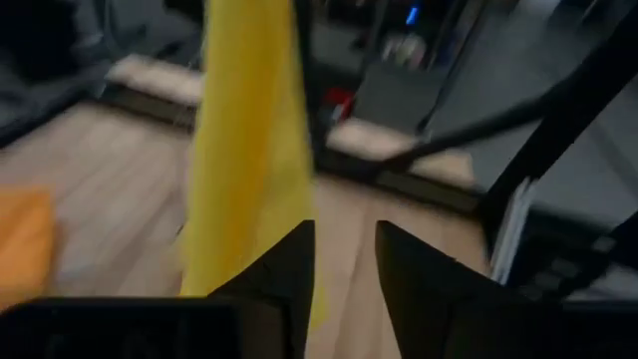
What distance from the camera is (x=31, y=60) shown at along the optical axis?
1.737 m

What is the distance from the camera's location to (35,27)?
168.2cm

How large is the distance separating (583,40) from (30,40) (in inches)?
191.24

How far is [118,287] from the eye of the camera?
0.352 metres

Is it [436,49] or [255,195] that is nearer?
[255,195]

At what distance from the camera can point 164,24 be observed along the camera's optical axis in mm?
2375

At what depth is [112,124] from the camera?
53.0cm

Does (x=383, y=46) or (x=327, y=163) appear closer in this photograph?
(x=327, y=163)

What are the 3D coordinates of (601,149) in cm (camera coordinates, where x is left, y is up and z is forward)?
(-225.3, 26.9, 256.7)

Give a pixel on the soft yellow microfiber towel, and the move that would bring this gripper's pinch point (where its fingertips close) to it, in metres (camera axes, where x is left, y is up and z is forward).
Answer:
(244,150), offset (0.043, 0.033, 0.027)

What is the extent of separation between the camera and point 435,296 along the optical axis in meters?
0.065

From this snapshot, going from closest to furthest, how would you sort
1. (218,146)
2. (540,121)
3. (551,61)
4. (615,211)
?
1. (218,146)
2. (540,121)
3. (615,211)
4. (551,61)

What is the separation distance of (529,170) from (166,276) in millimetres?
491

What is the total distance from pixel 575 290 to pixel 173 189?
68.4 cm

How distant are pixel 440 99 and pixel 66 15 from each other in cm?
232.6

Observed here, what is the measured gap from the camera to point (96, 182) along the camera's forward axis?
443 millimetres

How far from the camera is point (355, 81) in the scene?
2.014 metres

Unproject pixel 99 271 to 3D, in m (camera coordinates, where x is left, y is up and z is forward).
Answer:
(0.251, -0.101, 0.360)
